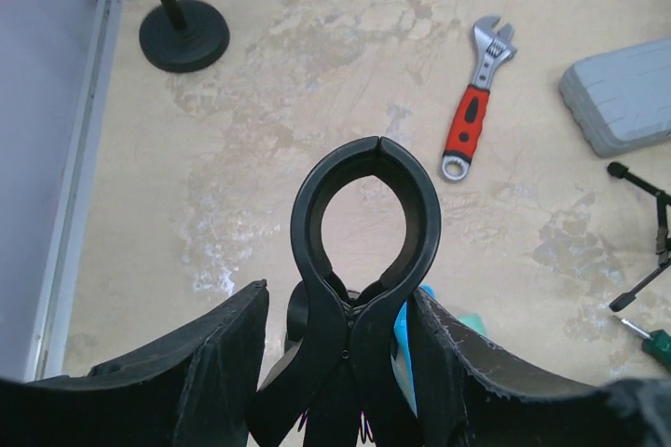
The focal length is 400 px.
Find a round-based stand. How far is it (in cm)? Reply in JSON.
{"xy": [184, 33], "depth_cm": 49.3}
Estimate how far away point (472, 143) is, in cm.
46.4
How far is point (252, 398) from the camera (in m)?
0.120
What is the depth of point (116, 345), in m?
0.388
